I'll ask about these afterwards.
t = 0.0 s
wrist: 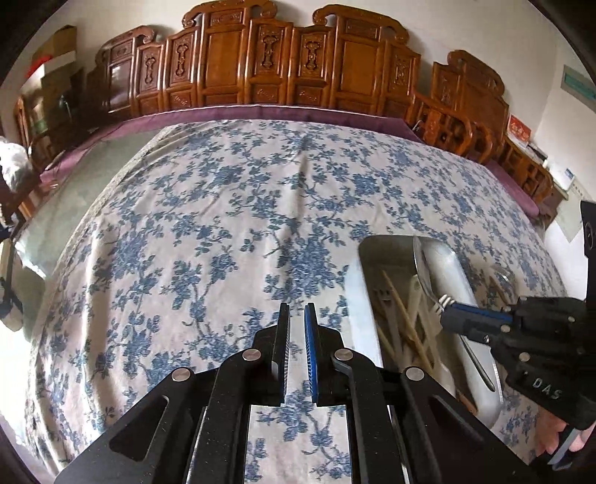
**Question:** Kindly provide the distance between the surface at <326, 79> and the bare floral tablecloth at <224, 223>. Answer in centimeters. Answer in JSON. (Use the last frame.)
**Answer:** {"estimate_cm": 108}

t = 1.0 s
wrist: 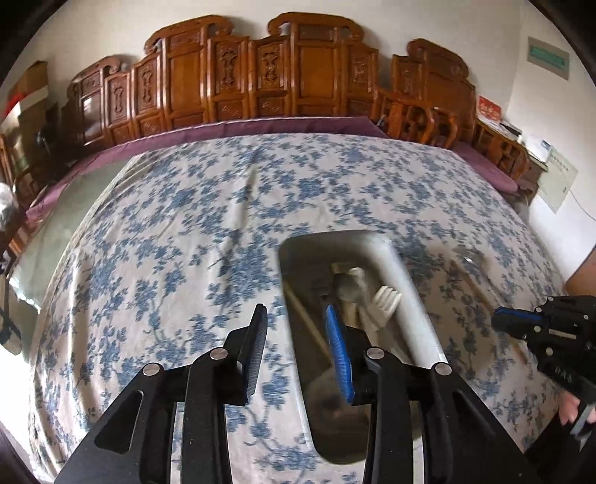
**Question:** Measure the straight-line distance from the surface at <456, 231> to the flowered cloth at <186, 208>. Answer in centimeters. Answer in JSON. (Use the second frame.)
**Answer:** {"estimate_cm": 47}

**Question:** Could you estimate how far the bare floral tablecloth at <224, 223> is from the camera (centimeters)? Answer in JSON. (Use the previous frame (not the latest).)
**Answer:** {"estimate_cm": 28}

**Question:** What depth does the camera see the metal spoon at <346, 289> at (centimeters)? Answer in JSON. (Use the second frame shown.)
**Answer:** {"estimate_cm": 24}

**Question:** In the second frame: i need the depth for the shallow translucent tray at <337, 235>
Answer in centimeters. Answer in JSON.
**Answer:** {"estimate_cm": 24}

